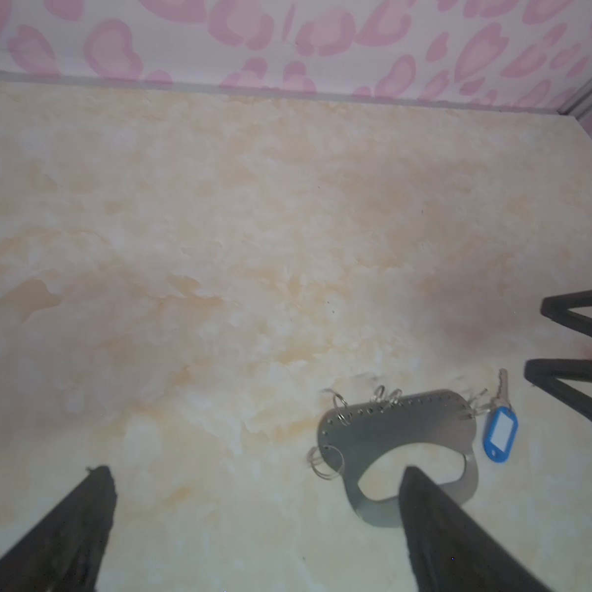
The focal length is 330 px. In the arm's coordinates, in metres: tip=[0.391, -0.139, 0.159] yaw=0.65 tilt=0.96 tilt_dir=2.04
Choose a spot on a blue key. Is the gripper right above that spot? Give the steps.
Blue key: pixel (499, 432)
Where the gripper would land: (195, 483)
Offset right in the picture ~ 0.264 m
Offset up in the picture ~ 0.033 m
Picture right, in the arm's axes = (cos(yaw), sin(yaw)) = (cos(0.65), sin(0.65)) = (0.796, 0.605)
Picture up, in the arm's axes = (-sin(yaw), cos(yaw)) = (-0.605, 0.796)
Move = offset right * picture right + offset up * picture up = 0.264 * (0.796, 0.605) + 0.033 * (-0.605, 0.796) = (0.190, 0.186) m
New position = tip + move = (0.391, -0.139) + (0.190, 0.186) = (0.581, 0.047) m
Length of the move = sqrt(0.190**2 + 0.186**2) = 0.266 m
Lined up (within 0.02 m)? 0.266 >= 0.02, so no
